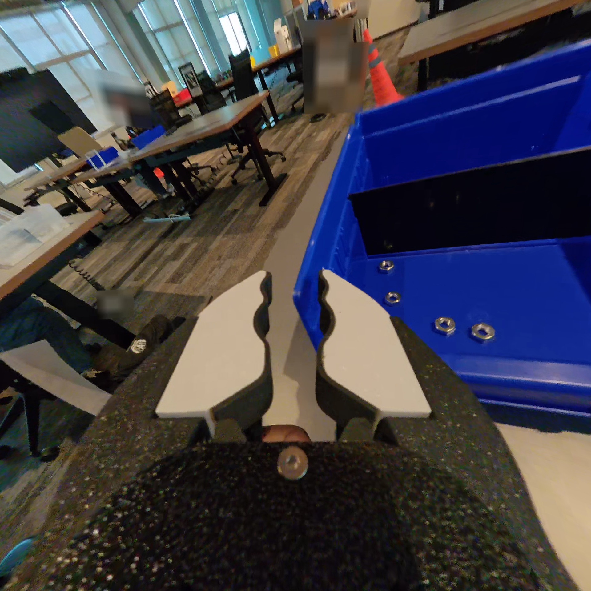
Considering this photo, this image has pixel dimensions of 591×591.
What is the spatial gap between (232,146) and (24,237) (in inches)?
140.36

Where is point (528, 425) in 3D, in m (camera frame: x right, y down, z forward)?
(0.138, 0.077, 0.147)

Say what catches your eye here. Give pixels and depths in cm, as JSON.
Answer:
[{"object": "nuts", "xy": [444, 326], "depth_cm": 19.9}]

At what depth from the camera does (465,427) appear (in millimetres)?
61

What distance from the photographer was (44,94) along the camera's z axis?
4026 mm

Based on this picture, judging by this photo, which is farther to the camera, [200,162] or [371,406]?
[200,162]

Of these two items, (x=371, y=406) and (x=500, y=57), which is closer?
(x=371, y=406)

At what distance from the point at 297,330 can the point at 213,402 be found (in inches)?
7.31

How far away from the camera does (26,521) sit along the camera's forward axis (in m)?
1.070

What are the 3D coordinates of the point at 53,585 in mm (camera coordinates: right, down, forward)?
(-36, 43, 37)

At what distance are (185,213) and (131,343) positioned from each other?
191.7 centimetres

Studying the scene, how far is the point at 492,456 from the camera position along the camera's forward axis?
5.6 cm

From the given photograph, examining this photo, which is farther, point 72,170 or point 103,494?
point 72,170

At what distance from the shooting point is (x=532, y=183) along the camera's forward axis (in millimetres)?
184

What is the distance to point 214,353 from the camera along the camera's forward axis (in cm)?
7.9

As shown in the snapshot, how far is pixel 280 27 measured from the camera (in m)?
3.132

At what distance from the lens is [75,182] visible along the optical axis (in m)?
2.833

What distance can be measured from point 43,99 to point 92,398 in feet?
18.618
